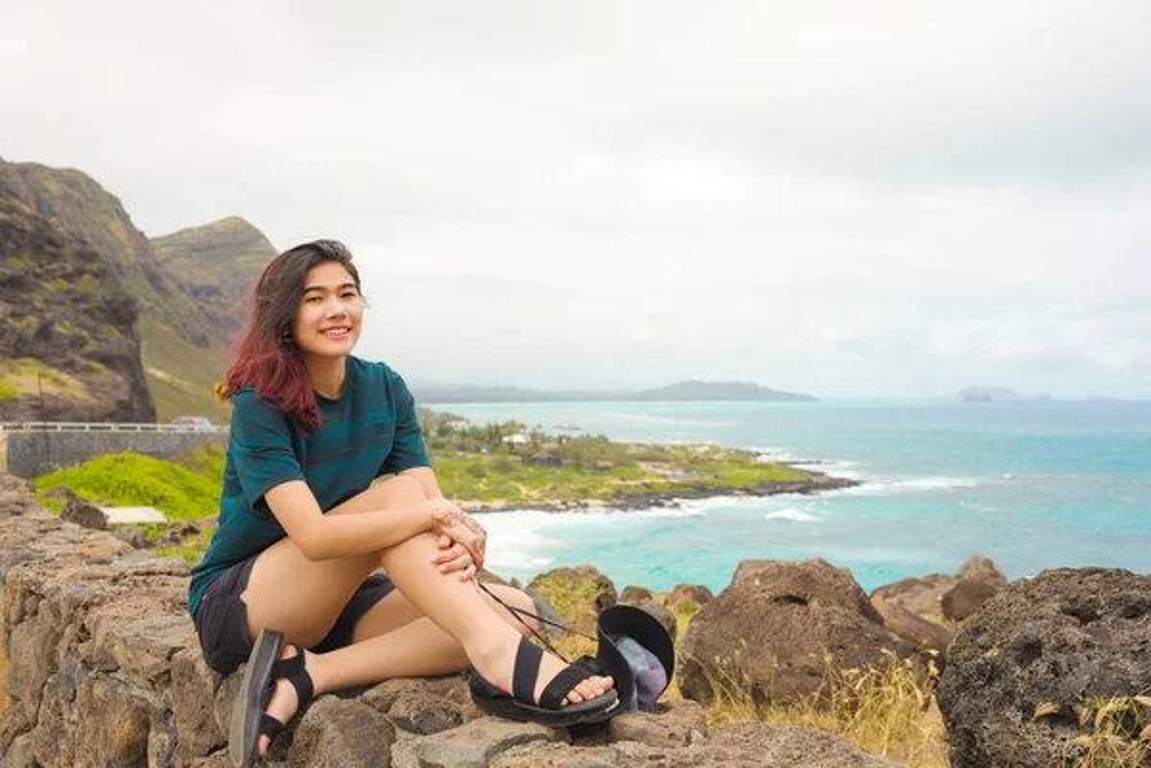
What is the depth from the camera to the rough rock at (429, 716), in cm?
258.6
